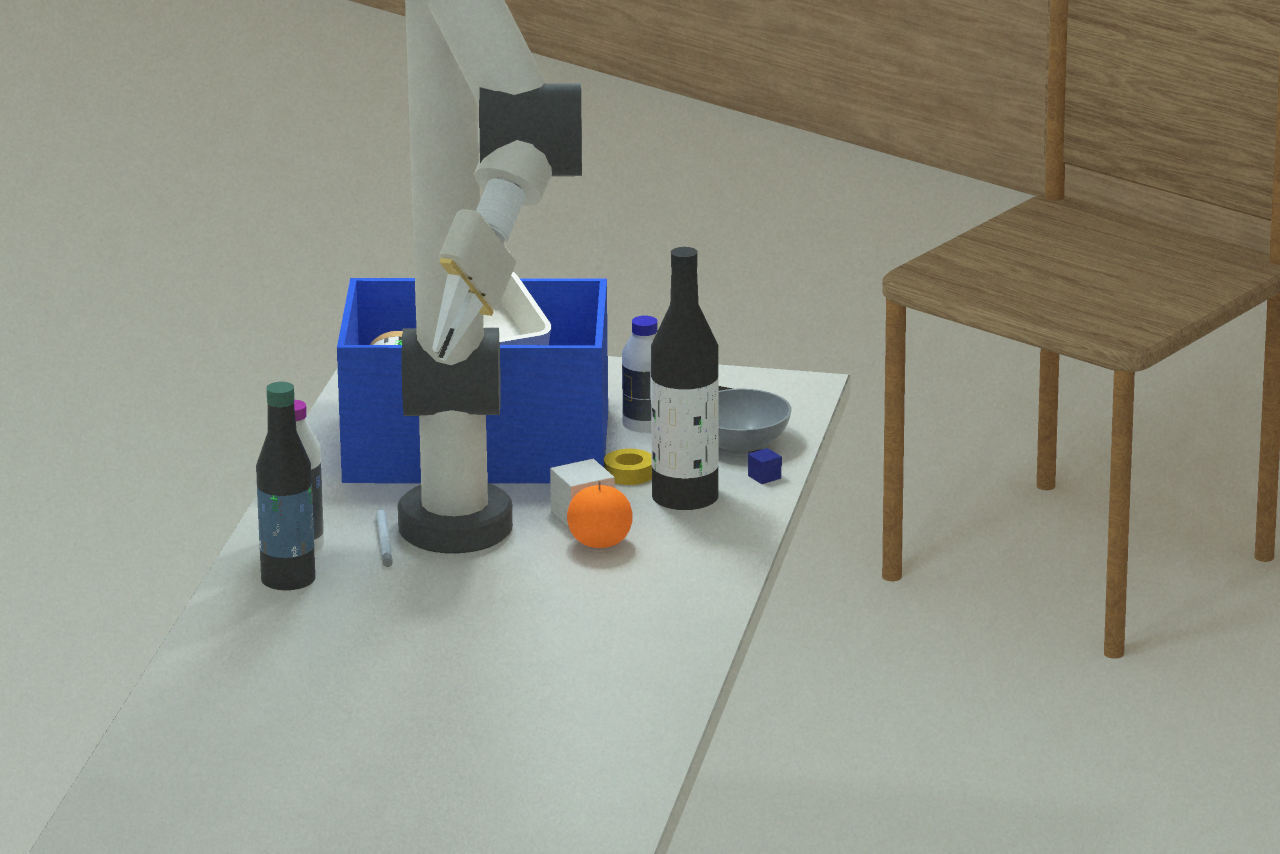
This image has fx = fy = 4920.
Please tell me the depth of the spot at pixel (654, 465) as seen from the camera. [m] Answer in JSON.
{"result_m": 5.57}

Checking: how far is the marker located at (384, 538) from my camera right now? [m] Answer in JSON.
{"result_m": 5.48}

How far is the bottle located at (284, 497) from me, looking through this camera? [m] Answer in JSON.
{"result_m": 5.34}

